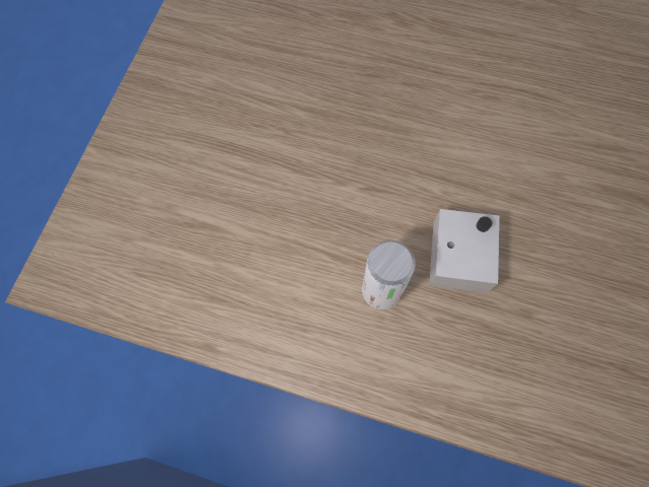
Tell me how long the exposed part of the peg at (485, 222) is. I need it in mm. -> 11 millimetres
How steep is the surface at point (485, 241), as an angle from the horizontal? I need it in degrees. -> 0 degrees
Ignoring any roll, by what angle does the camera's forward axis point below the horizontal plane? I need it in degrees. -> 70 degrees
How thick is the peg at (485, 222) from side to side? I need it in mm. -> 18 millimetres
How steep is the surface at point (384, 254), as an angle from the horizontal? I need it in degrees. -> 0 degrees
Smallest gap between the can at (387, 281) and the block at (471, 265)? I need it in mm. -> 39 millimetres
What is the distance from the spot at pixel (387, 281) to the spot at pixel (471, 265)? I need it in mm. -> 150 millimetres
